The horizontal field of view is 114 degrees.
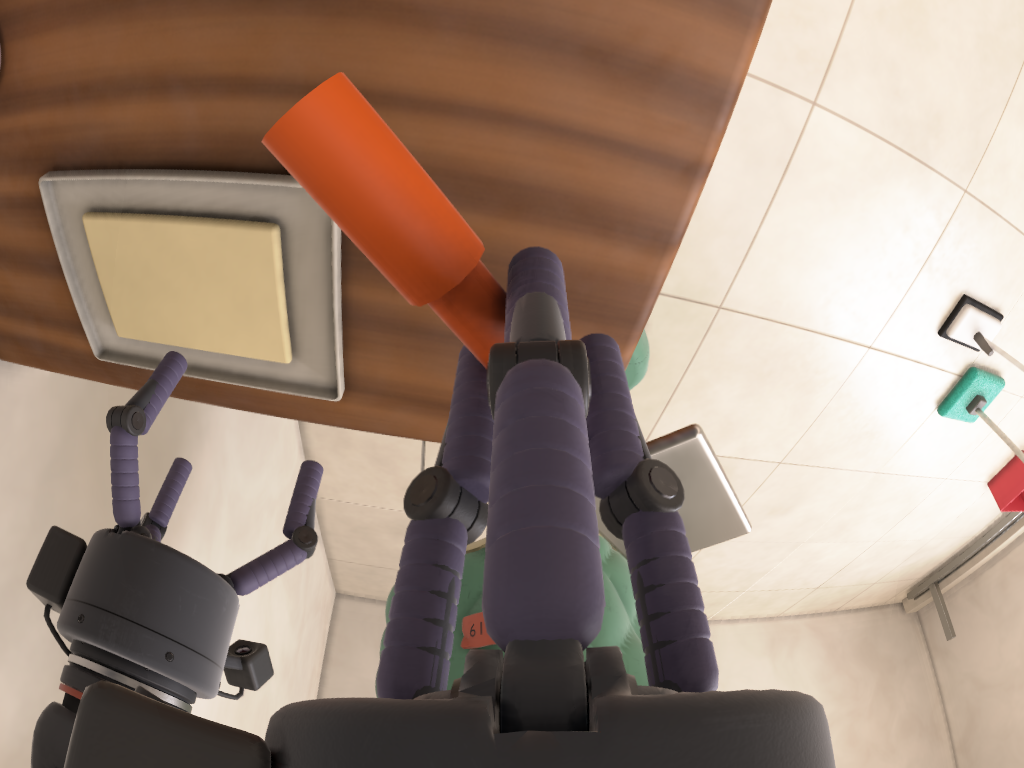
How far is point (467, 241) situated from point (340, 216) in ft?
0.09

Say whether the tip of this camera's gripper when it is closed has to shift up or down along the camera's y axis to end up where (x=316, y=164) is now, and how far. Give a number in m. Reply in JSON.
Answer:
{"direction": "up", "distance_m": 0.034}

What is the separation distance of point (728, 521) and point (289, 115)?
8.27 inches

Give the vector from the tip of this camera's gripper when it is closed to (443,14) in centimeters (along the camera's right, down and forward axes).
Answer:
(-3.8, -15.7, 5.5)

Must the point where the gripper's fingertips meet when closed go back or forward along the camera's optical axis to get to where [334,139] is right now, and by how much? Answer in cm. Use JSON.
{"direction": "back", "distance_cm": 4.7}

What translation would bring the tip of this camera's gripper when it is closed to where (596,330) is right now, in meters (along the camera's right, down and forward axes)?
(0.045, -0.025, 0.180)

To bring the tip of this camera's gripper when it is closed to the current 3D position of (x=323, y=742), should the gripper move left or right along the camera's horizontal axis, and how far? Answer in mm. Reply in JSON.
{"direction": "left", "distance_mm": 25}

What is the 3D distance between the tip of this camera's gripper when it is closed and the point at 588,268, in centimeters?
16.4

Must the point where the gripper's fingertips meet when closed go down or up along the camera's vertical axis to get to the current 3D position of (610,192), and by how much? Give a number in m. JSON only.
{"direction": "up", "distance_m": 0.091}

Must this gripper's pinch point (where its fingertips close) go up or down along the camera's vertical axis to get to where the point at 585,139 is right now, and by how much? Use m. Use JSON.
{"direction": "up", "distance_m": 0.111}

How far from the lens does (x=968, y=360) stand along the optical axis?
52.99 inches

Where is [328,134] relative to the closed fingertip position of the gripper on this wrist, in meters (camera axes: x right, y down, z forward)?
(-0.041, -0.039, -0.048)

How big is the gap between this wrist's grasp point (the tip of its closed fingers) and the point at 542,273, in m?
0.03

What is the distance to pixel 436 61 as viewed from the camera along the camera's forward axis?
203mm

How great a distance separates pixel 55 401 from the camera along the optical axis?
17.60 inches

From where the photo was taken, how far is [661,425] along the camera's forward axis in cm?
158.2

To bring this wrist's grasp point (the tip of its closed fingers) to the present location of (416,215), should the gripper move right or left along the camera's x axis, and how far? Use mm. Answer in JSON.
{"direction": "left", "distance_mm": 26}

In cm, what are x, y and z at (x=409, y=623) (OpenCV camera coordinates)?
(-2.0, 4.6, 9.0)

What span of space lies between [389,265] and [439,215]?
0.01 metres

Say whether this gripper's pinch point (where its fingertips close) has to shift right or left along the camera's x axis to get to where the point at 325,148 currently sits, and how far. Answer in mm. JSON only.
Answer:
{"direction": "left", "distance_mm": 42}
